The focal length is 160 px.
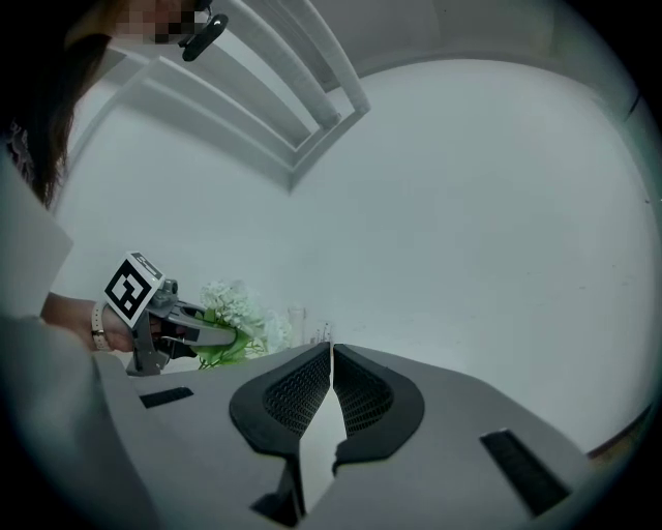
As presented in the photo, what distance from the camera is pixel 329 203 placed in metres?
0.705

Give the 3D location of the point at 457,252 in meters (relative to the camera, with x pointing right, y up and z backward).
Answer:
(0.399, 0.037, -0.420)

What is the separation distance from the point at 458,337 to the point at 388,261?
0.343 meters

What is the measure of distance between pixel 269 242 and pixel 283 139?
0.710 meters

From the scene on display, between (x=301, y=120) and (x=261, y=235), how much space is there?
0.788m

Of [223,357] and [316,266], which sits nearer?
[223,357]

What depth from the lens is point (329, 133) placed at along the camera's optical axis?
0.784m

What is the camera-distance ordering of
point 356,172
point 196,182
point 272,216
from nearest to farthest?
point 196,182, point 356,172, point 272,216

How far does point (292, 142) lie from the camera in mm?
889

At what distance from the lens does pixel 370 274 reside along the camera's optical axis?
56.3cm

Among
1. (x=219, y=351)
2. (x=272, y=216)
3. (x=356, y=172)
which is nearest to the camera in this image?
(x=219, y=351)

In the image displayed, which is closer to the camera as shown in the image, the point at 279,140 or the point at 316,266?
the point at 316,266

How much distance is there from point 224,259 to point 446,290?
31.38 inches

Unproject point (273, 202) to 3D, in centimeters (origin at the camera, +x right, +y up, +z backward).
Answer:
(-31.0, 32.3, -76.7)

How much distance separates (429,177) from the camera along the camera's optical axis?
0.489 meters

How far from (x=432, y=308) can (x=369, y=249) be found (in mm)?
299

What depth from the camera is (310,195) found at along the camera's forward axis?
0.775 m

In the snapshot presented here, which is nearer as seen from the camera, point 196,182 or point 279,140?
point 196,182

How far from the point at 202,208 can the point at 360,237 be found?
62.5cm

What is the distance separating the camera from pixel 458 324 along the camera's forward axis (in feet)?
1.269

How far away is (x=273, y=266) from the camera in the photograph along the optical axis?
2.433 feet

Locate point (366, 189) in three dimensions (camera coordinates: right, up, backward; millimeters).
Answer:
(145, 310, -616)

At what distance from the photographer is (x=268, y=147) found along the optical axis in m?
0.735
